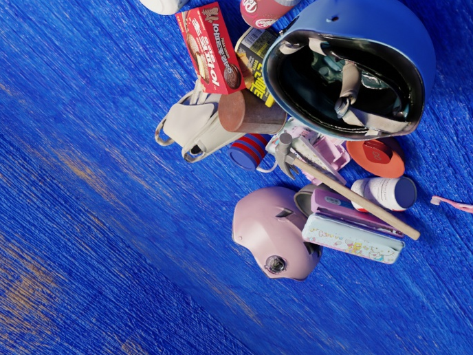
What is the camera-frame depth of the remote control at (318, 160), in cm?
125.9
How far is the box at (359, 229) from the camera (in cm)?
133.7
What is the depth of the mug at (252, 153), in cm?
142.5
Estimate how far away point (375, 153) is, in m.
1.12
